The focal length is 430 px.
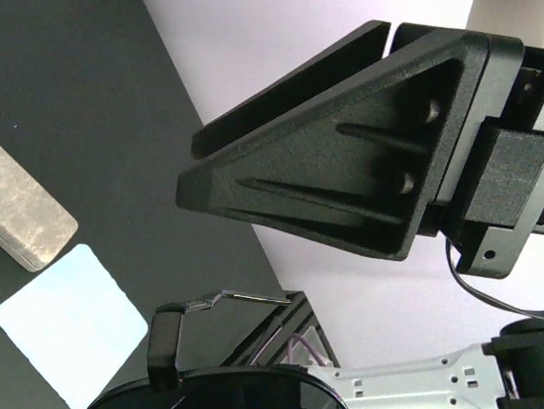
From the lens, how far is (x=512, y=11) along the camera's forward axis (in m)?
0.140

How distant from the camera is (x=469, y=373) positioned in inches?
15.93

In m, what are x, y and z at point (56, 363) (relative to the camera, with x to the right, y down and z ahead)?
(-0.218, 0.162, 0.415)

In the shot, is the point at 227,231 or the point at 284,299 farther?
the point at 284,299

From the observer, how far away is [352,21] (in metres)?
0.690

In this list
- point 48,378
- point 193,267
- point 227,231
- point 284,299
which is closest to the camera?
point 48,378

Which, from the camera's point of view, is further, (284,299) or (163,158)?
(284,299)

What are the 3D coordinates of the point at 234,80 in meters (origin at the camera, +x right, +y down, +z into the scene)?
(-0.072, -0.231, 0.800)

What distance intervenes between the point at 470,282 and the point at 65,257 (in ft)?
1.936

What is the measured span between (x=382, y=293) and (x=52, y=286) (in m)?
0.547

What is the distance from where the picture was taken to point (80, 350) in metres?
0.441

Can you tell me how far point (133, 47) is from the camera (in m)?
0.703

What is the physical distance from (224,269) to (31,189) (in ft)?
1.104

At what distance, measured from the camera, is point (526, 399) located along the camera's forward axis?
37.2 cm

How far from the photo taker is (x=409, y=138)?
0.129m

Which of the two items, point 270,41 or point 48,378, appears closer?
point 48,378

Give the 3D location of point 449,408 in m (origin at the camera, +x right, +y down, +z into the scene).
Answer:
(0.152, 0.177, 0.398)

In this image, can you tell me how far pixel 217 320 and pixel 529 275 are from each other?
45.5 cm

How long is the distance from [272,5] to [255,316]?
1.715 ft

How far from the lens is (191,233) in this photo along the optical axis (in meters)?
0.652

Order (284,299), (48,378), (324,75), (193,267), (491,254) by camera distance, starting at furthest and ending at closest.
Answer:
(284,299) > (193,267) > (48,378) > (324,75) > (491,254)

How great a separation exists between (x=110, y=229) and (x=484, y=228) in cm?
48.3

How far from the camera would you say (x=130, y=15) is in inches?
28.69
